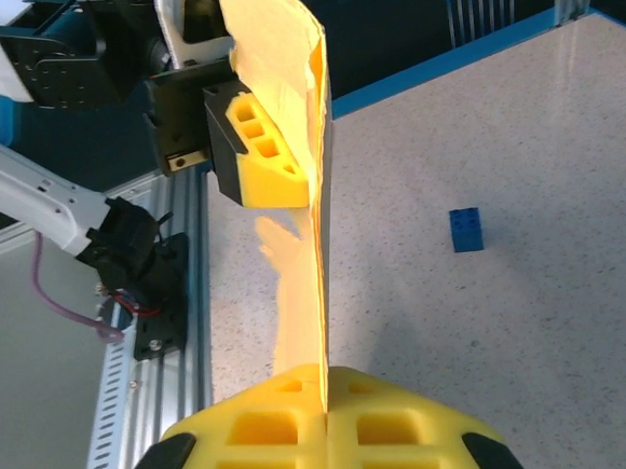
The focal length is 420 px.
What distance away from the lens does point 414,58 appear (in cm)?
76.0

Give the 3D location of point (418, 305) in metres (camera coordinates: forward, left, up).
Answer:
(0.452, -0.113, -0.076)

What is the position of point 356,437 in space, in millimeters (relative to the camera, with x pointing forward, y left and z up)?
(63, -7, -30)

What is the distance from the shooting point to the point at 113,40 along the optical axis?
0.902ft

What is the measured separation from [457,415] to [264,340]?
437 mm

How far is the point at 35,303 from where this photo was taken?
0.679 m

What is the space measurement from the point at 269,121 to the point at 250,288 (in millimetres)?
366

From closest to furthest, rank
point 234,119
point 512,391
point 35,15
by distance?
point 234,119 → point 35,15 → point 512,391

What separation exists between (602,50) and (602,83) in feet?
0.277

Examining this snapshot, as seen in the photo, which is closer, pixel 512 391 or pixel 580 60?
pixel 512 391

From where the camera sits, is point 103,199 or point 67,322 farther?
point 67,322

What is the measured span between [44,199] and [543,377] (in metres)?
0.509

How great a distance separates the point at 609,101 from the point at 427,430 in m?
0.639

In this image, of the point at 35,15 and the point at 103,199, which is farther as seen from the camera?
the point at 103,199

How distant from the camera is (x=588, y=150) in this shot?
1.652 ft

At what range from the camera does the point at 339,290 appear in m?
0.499

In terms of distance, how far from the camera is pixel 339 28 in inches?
27.49

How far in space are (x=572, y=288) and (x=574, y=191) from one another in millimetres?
131

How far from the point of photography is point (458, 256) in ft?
1.554

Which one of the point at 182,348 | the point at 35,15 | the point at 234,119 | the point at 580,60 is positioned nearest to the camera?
the point at 234,119

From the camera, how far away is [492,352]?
0.395 m

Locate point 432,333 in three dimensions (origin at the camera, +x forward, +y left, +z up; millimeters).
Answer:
(427, -121, -101)

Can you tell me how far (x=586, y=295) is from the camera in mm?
397
